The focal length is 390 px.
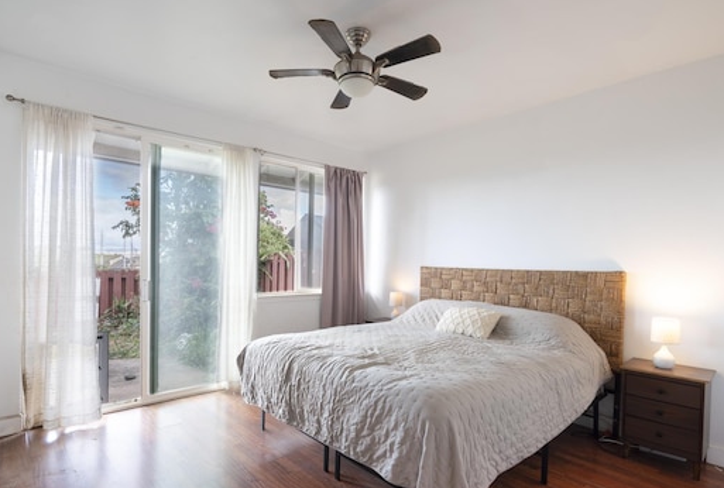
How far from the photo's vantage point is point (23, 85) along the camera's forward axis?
277 cm

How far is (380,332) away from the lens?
3284 millimetres

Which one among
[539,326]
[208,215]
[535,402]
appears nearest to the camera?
[535,402]

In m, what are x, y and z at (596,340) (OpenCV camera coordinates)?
(1.87, 0.78, 3.15)

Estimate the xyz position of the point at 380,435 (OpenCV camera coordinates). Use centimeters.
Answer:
(8, 92, 180)

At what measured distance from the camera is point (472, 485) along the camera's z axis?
1.64 metres

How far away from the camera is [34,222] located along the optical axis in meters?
2.74

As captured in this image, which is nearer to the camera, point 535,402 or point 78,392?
point 535,402

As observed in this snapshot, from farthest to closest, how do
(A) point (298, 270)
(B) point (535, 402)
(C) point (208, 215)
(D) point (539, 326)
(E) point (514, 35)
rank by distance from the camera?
(A) point (298, 270) → (C) point (208, 215) → (D) point (539, 326) → (E) point (514, 35) → (B) point (535, 402)

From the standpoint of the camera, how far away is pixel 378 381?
1.95m

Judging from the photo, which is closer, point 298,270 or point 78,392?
point 78,392

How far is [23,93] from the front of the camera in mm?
2775

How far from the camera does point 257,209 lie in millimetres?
4015

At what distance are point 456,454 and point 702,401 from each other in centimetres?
191

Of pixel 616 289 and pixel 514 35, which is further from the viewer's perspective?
pixel 616 289

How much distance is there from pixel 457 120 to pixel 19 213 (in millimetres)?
3845

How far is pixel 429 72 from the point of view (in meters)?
2.98

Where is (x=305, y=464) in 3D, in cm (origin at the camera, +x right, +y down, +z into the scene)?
(-37, 142, 239)

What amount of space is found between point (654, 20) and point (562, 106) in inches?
45.3

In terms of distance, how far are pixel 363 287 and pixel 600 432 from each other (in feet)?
9.33

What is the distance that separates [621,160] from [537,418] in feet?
7.38

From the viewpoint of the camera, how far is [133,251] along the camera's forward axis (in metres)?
4.29

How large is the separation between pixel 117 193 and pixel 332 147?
8.11 ft
